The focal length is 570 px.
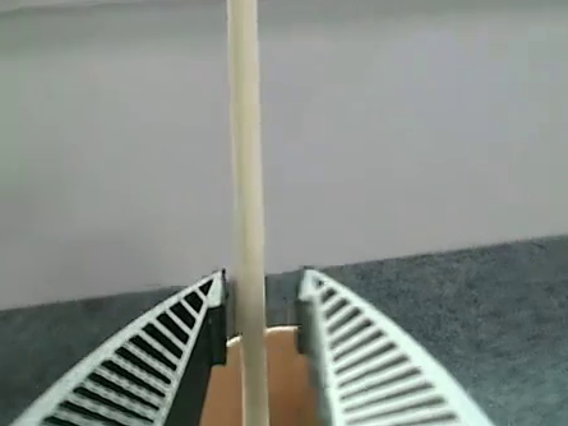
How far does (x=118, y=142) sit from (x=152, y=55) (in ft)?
0.20

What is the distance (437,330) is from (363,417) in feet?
1.16

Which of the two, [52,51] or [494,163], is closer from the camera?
[52,51]

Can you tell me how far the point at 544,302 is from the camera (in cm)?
45.1

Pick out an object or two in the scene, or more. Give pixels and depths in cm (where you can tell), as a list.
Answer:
- pale wall [410, 128]: 38.8 cm
- upright wooden chopstick [243, 154]

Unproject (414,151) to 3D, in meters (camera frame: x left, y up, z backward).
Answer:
(-0.089, 0.043, -0.404)

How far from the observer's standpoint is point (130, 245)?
40.1 centimetres

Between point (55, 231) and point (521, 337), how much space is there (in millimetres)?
333

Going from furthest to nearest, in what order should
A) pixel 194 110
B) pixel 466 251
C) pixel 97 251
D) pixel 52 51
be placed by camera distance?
1. pixel 466 251
2. pixel 97 251
3. pixel 194 110
4. pixel 52 51

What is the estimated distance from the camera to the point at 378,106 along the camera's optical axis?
1.210 feet

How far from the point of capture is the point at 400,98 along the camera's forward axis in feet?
1.21

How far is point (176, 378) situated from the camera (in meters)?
0.10

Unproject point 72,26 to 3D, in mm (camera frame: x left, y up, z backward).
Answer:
(107, 94, -283)

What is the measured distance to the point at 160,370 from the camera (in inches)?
3.96

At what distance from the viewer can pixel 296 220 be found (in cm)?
42.4

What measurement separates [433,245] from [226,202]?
0.602 ft

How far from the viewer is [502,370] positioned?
405 millimetres
